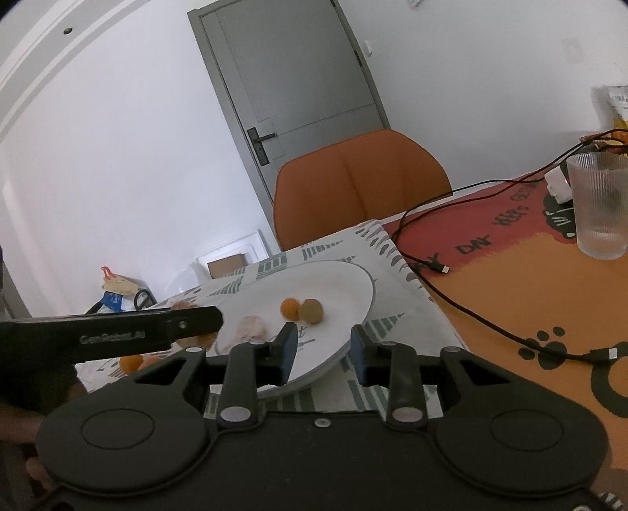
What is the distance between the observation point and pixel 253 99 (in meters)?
1.447

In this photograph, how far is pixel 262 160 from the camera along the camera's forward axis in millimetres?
1575

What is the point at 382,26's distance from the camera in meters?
0.999

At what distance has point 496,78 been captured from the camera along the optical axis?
57.7 cm

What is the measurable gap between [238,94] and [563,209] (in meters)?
1.633

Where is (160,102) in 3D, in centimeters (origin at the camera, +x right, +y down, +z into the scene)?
(-97.6, -94.8, 138.0)

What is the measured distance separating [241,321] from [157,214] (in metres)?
1.635

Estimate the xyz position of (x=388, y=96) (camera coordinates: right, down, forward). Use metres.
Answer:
(0.353, -0.878, 1.384)

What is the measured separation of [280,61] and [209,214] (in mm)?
998

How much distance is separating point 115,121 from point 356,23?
1574 mm

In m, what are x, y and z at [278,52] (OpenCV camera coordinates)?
(-0.256, -1.183, 1.356)

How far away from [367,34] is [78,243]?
91.29 inches

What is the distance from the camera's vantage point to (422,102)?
1.067 m

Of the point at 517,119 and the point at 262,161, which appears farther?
the point at 262,161

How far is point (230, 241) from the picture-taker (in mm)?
1728

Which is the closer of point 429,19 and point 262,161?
point 429,19

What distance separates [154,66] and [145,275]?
1382mm

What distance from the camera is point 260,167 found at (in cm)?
159.0

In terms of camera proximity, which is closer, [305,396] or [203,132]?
[305,396]

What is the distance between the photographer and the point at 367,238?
44.0 cm

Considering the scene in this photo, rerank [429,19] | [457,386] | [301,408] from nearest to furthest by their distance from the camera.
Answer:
[457,386] → [301,408] → [429,19]

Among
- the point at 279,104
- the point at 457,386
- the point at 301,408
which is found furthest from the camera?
the point at 279,104

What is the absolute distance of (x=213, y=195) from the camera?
1.623 meters
